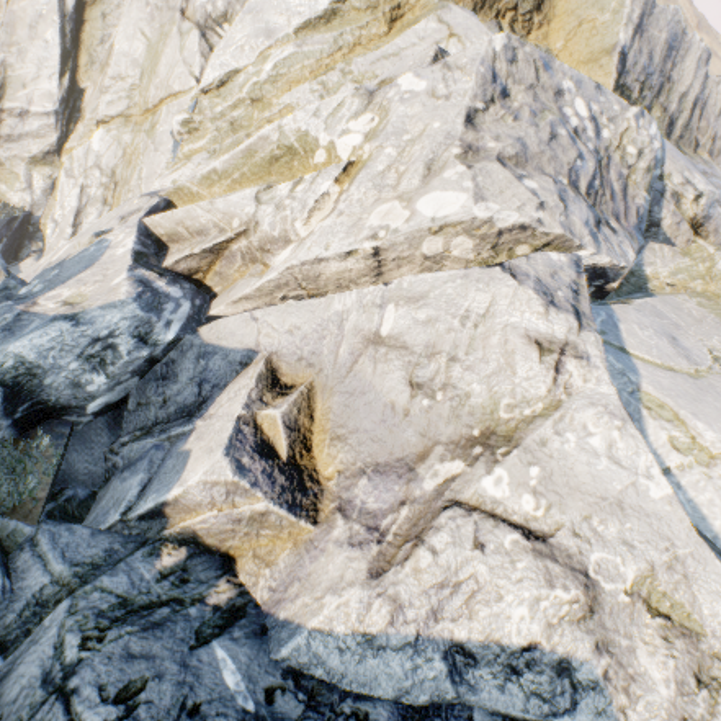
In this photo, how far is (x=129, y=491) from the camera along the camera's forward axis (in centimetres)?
705

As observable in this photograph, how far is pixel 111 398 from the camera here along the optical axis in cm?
886

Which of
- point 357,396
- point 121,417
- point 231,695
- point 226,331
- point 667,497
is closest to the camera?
point 231,695

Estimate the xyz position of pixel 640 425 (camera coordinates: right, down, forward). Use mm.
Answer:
(3994, 882, 7703)

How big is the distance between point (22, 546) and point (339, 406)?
13.9 feet

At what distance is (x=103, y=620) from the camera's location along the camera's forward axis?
5402 mm

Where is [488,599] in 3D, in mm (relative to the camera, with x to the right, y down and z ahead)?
(1102, 2027, 4835)

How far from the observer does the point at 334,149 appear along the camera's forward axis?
30.7 ft

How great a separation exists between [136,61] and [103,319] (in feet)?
49.5

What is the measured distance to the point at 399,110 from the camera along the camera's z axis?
9.02m

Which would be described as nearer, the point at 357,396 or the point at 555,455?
the point at 555,455

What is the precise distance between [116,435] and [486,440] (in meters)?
6.45

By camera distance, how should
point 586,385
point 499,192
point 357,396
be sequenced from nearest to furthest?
point 586,385, point 357,396, point 499,192

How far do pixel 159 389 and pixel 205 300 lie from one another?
2333mm

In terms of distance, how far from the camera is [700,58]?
1823cm

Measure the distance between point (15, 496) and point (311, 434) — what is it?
13.6 ft

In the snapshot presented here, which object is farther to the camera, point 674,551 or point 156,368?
point 156,368

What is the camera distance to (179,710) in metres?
4.48

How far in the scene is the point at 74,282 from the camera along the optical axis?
31.2 feet

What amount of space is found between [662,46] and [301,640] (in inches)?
797

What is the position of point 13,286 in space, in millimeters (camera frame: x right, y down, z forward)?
(-7175, -1566, 10615)

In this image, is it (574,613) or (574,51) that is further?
(574,51)

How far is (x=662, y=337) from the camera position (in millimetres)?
9578
